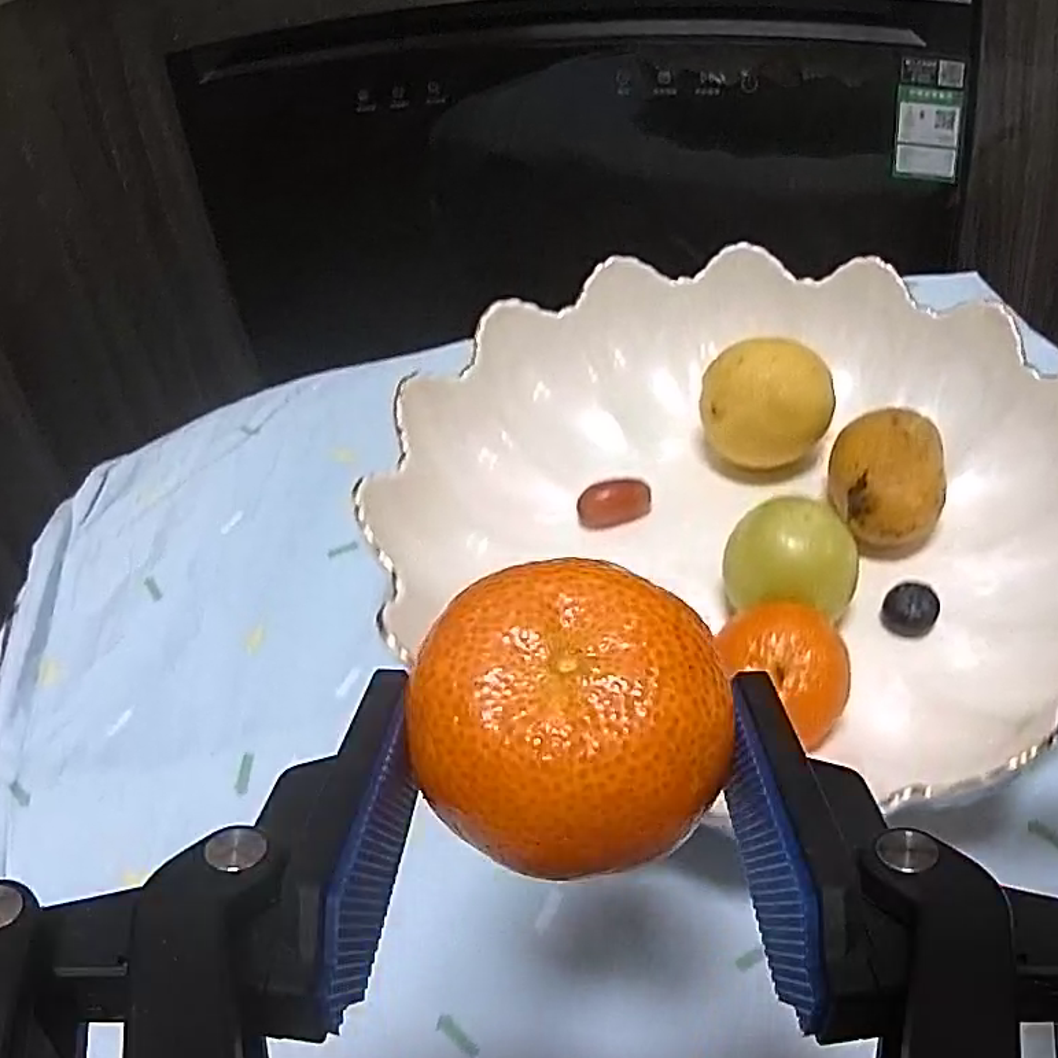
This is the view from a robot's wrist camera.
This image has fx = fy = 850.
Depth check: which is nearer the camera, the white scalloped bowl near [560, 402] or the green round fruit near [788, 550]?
That would be the green round fruit.
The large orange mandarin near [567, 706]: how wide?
Around 4.1 centimeters across.
